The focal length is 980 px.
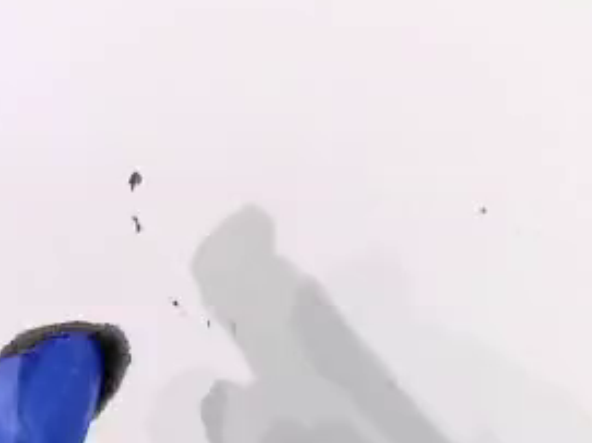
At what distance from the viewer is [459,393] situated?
12.5cm

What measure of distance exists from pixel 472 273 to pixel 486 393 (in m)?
0.015

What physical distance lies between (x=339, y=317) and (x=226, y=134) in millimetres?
39

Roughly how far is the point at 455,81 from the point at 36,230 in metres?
0.103

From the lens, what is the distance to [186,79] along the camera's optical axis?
170 mm

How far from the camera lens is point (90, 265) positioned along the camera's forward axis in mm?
184

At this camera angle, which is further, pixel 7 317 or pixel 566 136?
pixel 7 317

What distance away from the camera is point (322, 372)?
14.0 cm

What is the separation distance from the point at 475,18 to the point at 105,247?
83 mm

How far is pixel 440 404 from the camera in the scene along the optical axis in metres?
0.126

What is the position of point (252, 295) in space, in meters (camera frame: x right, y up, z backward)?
(-0.007, -0.011, -0.152)

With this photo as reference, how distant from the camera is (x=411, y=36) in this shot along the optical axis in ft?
0.450

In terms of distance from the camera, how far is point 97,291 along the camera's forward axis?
0.182 metres

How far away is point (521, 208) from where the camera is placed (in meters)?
0.122

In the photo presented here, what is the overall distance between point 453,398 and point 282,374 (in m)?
0.029

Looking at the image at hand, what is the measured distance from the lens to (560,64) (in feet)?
0.398

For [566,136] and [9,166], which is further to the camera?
[9,166]

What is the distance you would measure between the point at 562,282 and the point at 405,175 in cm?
2.7

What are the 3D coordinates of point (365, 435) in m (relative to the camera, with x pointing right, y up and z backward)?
(0.009, -0.029, -0.134)

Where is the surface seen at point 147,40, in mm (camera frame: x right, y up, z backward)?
(-27, 33, -180)
